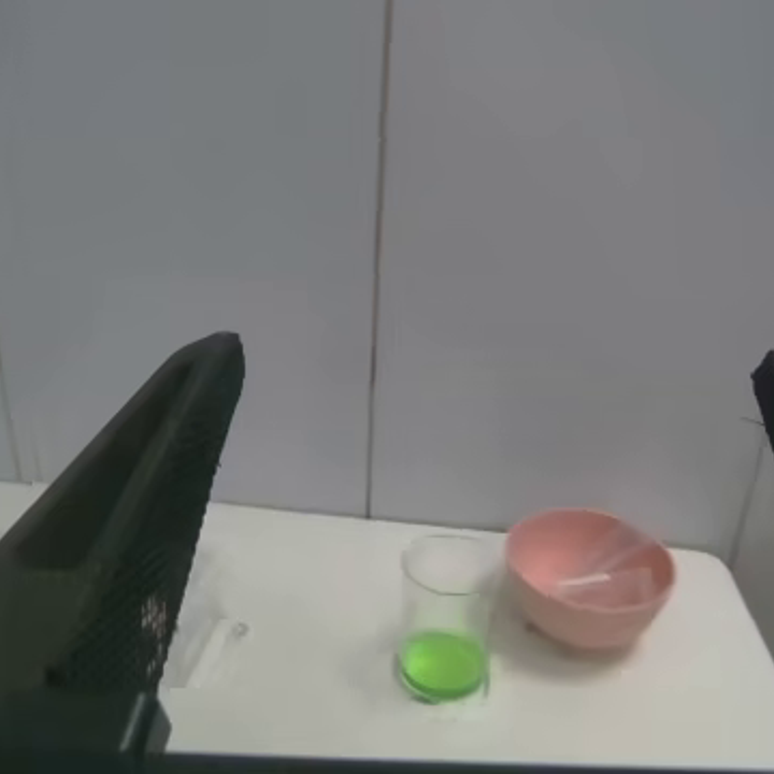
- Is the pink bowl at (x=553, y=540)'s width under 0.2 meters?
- Yes.
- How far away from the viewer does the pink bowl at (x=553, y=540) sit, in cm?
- Measured from the camera, the pink bowl at (x=553, y=540) is 67.1 centimeters away.
